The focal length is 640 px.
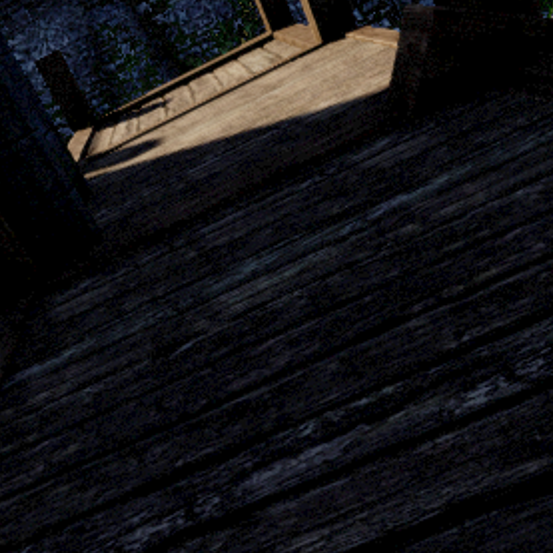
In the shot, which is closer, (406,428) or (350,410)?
(406,428)

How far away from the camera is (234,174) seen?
12.3 ft

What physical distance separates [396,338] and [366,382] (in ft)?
0.59

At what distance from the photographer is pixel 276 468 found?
1.52 meters

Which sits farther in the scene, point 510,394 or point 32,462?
point 32,462

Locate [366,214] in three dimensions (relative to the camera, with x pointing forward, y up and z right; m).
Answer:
(2.55, 0.24, 0.34)

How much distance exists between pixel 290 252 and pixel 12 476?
1291mm

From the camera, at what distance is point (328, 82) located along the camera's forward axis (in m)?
4.72

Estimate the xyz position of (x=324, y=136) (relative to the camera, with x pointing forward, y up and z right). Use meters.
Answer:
(3.53, 0.75, 0.25)

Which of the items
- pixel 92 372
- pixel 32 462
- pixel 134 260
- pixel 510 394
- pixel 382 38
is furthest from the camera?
pixel 382 38

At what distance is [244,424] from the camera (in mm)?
1714

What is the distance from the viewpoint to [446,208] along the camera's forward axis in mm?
2328

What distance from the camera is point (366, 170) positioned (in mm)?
2952

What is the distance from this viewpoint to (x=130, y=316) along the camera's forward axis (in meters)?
2.62

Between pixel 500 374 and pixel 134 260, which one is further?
pixel 134 260

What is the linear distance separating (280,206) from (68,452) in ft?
5.03

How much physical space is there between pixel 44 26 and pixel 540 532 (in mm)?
27236

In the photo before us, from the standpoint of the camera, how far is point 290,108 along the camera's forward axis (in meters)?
4.53

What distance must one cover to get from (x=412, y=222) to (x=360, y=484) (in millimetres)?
1188

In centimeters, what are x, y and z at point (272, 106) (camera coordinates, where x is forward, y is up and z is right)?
(484, 125, -4)

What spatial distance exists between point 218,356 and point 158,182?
2.48 meters

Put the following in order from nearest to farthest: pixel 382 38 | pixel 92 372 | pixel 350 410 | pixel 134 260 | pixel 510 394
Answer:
pixel 510 394 < pixel 350 410 < pixel 92 372 < pixel 134 260 < pixel 382 38

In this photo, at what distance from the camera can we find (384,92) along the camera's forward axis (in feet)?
12.8
